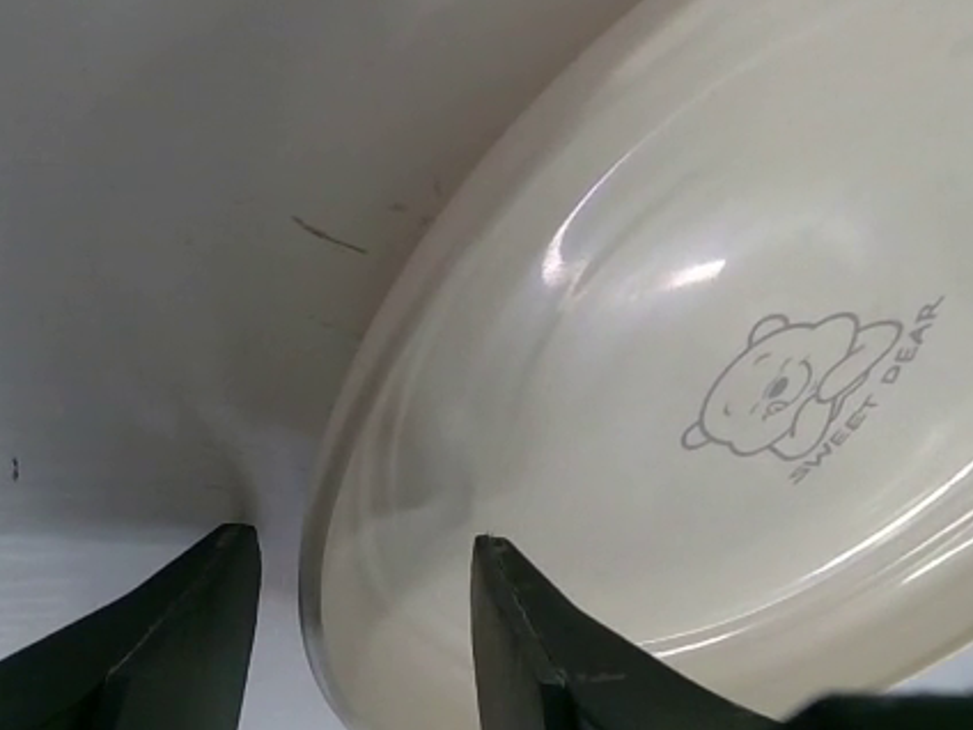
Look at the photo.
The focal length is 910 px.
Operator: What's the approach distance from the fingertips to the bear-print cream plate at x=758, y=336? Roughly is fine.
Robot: ~3 cm.
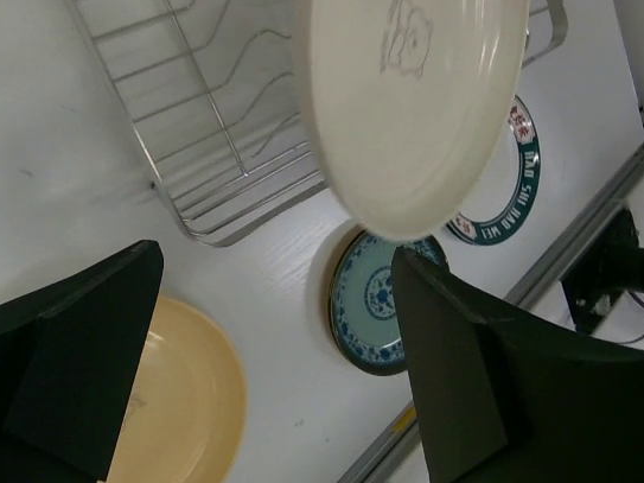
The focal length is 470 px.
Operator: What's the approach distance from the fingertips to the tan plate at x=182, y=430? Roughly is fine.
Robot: ~1 cm.
